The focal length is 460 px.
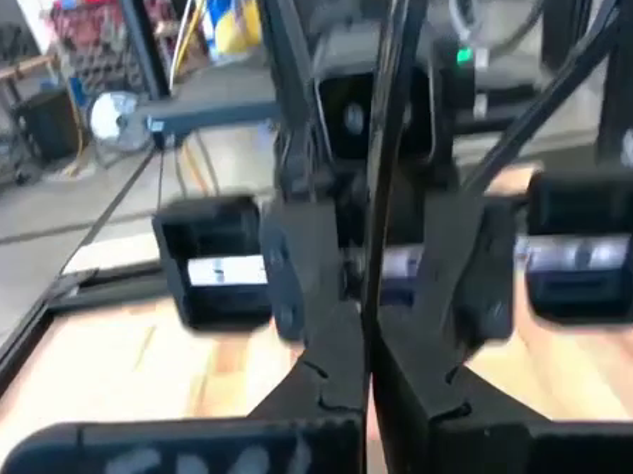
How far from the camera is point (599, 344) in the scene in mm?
394

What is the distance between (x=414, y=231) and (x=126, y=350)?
44.1cm

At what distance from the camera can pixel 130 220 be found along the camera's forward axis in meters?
2.821

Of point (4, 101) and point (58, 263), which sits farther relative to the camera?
point (4, 101)

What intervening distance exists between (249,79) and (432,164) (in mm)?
853

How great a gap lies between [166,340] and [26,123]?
3985mm

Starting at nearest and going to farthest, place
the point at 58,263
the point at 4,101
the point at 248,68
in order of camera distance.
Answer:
the point at 248,68
the point at 58,263
the point at 4,101

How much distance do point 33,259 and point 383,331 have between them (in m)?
2.984

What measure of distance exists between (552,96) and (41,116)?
13.726ft

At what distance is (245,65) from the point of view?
1074 mm

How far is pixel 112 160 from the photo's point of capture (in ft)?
12.586

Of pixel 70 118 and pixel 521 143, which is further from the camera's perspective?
pixel 70 118

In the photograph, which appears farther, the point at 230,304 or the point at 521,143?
the point at 521,143

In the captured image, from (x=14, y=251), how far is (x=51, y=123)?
1.522 meters

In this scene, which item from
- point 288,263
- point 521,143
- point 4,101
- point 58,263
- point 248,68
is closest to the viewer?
point 288,263

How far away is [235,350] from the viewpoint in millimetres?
481

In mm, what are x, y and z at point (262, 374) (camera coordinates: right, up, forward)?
(-52, -134, 445)

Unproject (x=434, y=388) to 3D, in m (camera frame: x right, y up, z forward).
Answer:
(0.017, -0.022, 0.066)

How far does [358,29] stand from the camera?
20.2 centimetres

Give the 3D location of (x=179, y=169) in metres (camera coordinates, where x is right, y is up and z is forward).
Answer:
(-0.322, 0.159, 1.090)

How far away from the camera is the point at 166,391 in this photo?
17.71 inches

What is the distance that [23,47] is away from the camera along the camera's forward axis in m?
4.043

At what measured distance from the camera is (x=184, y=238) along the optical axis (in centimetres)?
19.2
